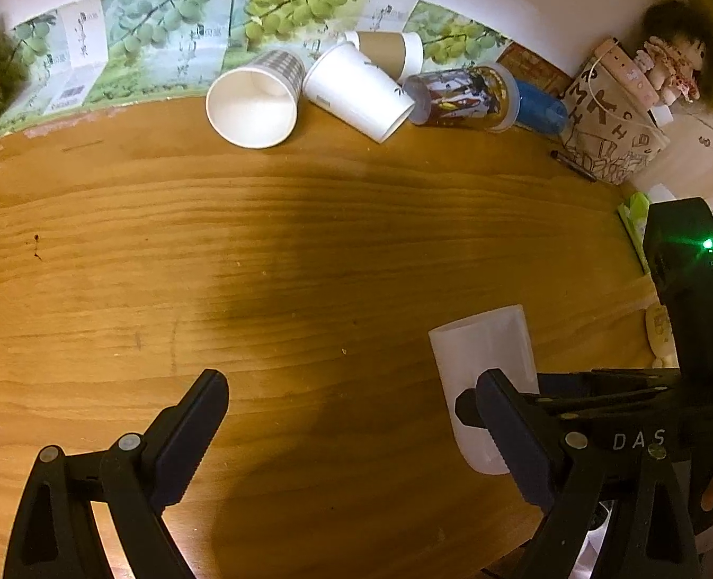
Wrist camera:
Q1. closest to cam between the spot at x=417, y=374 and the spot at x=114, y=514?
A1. The spot at x=114, y=514.

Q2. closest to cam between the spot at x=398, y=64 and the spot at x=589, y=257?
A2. The spot at x=398, y=64.

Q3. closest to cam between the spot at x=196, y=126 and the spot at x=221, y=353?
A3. The spot at x=221, y=353.

